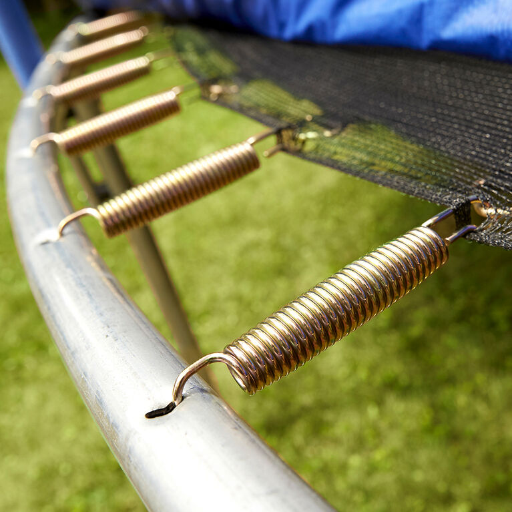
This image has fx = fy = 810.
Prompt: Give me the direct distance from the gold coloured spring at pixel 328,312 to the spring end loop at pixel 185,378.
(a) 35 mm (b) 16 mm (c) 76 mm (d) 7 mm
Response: (c)

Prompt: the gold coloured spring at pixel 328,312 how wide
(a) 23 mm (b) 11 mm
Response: (a)

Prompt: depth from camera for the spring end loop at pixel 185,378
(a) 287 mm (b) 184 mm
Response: (a)

